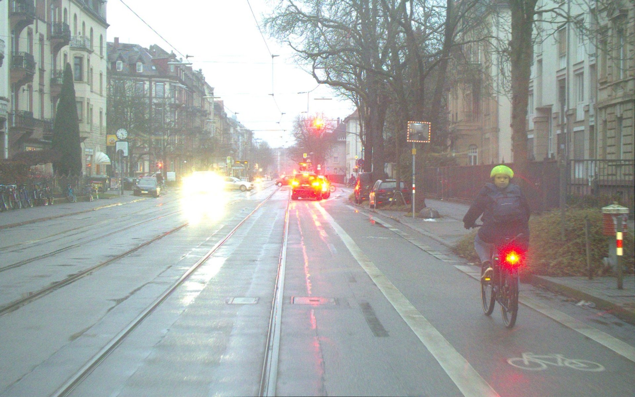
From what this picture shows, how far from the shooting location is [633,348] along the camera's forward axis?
10606 mm

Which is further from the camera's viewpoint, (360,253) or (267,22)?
(267,22)

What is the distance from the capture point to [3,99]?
6083 centimetres

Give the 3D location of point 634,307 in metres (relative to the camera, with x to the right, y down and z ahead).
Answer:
(3.65, 1.28, 12.93)

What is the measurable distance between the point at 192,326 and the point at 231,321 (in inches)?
23.4

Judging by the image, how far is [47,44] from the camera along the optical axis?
76362mm

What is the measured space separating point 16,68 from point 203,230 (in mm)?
40478

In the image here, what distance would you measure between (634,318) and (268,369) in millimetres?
5345

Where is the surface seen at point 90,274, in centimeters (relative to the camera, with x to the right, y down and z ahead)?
(-351, 123, 1769)

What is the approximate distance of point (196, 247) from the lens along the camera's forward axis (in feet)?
77.9

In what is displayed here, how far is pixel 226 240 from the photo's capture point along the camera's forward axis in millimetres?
26350

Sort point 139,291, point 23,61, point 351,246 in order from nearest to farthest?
point 139,291, point 351,246, point 23,61

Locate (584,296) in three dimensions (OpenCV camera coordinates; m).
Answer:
(3.55, 1.33, 14.94)

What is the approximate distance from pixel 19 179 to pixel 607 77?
27898mm

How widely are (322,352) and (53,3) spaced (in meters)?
72.5

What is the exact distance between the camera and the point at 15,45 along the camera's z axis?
63.4 m

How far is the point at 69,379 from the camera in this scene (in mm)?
8519

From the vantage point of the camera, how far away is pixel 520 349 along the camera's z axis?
10443 millimetres

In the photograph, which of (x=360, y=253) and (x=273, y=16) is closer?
(x=360, y=253)

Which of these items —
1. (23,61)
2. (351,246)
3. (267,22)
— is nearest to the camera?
(351,246)

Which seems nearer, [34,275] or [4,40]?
[34,275]

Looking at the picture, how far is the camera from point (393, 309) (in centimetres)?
1343

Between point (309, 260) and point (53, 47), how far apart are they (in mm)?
62191
